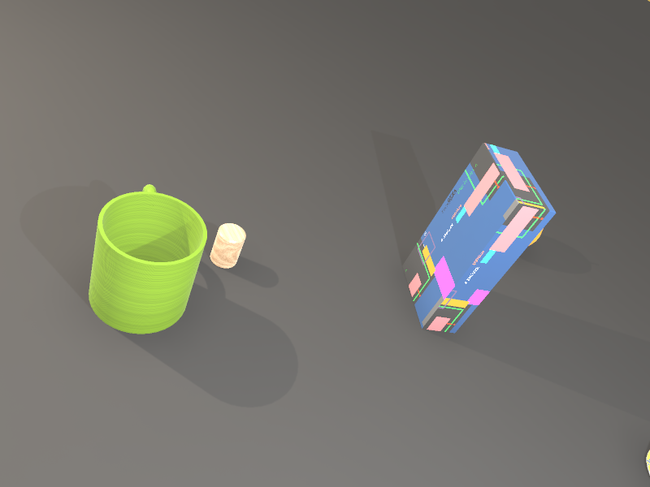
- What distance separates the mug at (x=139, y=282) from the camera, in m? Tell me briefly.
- Around 0.399 meters.
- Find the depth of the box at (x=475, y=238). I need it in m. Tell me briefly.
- It's roughly 0.500 meters from the lens.
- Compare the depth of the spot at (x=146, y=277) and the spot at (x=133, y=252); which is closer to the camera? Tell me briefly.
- Should be the spot at (x=146, y=277).
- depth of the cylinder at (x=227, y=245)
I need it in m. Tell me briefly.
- 0.502 meters or so.
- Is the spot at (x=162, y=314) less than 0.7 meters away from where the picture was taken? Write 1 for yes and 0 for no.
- 1
